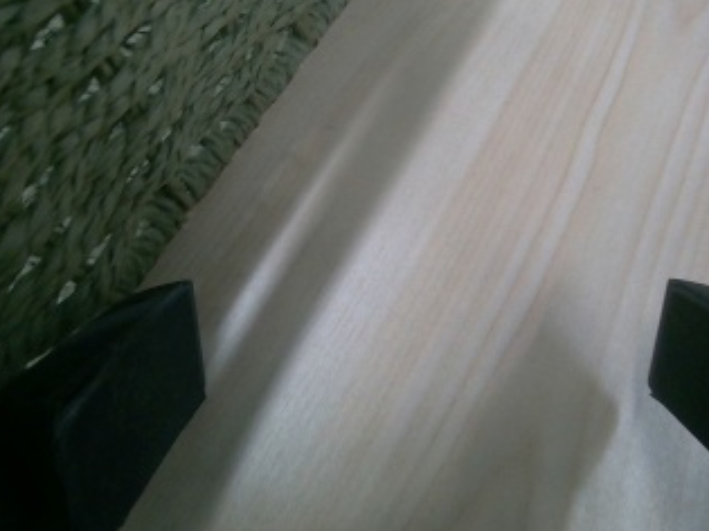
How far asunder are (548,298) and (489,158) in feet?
0.128

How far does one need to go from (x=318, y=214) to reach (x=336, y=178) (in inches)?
0.43

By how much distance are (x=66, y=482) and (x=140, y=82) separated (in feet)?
0.195

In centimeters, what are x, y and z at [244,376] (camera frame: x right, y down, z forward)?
(-2.3, 2.3, 10.1)

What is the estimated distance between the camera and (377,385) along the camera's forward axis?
10.2 centimetres

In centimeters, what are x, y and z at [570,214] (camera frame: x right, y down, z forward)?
(5.4, -1.3, 12.0)

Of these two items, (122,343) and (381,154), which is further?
(381,154)

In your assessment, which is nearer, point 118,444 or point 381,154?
point 118,444

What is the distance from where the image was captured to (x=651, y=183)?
125mm

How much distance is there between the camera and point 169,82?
8.6 centimetres

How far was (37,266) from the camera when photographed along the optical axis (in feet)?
0.253

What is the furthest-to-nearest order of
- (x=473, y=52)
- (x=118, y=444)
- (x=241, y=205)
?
(x=473, y=52) → (x=241, y=205) → (x=118, y=444)

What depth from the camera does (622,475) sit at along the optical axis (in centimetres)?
9.7

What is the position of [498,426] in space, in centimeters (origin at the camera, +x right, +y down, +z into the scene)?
(3.0, 3.4, 10.0)

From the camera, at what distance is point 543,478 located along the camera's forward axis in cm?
9.7

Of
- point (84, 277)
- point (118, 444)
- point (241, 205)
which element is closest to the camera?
point (118, 444)

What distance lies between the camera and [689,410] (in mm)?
79

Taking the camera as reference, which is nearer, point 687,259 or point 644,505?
point 644,505

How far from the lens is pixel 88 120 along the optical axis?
74 mm

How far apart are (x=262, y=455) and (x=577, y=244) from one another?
87 mm

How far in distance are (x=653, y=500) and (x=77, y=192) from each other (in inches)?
4.79

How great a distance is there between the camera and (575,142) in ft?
0.421

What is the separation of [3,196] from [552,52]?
139 mm
